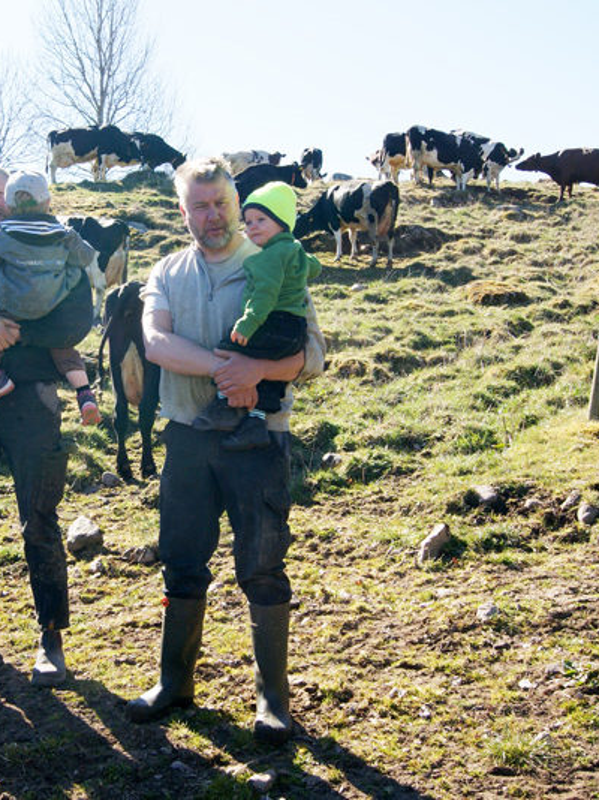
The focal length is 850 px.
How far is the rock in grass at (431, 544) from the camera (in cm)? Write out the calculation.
Opposite edges: (448, 527), (418, 562)
Physical size ≈ 30.3 cm
Size in pixels = √((448 − 418)² + (562 − 527)²) = 46 px
Distance = focal length × physical size ÷ size in pixels = 850 × 30.3 ÷ 46 = 559.9 cm
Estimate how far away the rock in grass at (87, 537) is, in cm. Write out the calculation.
Opposite edges: (83, 515), (83, 557)
Physical size ≈ 29.0 cm
Size in pixels = 557 − 515 = 42 px
Distance = focal length × physical size ÷ size in pixels = 850 × 29.0 ÷ 42 = 586.9 cm
